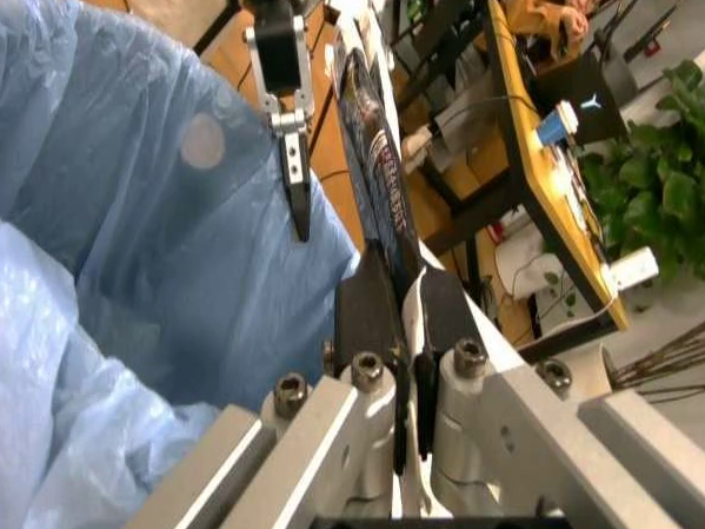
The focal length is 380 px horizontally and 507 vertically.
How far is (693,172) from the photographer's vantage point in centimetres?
208.6

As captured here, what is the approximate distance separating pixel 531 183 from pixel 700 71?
1851 mm

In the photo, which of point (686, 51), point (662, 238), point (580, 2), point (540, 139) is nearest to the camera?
point (540, 139)

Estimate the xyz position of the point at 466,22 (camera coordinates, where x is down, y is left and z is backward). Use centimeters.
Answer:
(-88.0, -55.5, -184.0)

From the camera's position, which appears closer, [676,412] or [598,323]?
[598,323]

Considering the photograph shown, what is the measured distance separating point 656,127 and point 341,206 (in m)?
2.123

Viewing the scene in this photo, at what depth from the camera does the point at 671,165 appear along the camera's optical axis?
2130mm

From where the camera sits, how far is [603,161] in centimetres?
240.4

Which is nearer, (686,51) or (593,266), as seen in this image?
(593,266)

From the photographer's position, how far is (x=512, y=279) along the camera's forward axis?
266.9cm

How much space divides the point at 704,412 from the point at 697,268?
0.592 m

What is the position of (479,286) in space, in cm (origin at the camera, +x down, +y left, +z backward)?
(9.2, -70.2, -210.9)

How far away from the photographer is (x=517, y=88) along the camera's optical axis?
1432 millimetres

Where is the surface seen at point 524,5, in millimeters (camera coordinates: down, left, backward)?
(-893, -791, -1740)

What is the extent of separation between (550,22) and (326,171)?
1.145 metres

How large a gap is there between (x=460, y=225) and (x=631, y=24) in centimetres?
298.0

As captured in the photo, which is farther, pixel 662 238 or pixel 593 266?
pixel 662 238

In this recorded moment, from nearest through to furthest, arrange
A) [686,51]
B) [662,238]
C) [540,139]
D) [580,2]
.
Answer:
[540,139], [580,2], [662,238], [686,51]

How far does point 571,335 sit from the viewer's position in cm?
158.2

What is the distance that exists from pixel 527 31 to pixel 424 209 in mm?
849

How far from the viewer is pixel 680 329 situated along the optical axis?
7.572ft

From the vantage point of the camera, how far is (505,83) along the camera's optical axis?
143.9 cm

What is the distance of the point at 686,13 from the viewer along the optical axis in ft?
9.324
